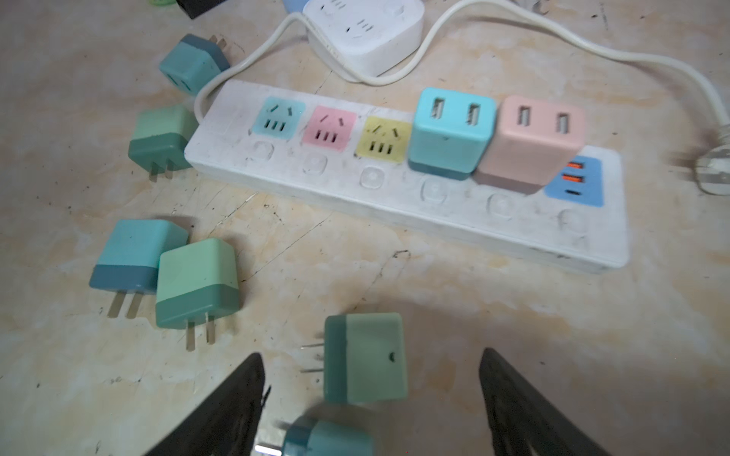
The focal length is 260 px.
Prompt: Trimming the picture from its right side, which would disappear sooner: the white socket block seen at (568, 235) or the teal plug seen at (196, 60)?
[a] the teal plug [b] the white socket block
Response: [b] the white socket block

Prompt: If you removed whichever of the white socket block seen at (568, 235) or the teal plug is further left in the image, which would remain?
[a] the teal plug [b] the white socket block
Response: [b] the white socket block

Prompt: Would a camera move just long enough to touch the white socket block seen at (568, 235) be too short to touch the teal plug?
[a] no [b] yes
Response: [b] yes

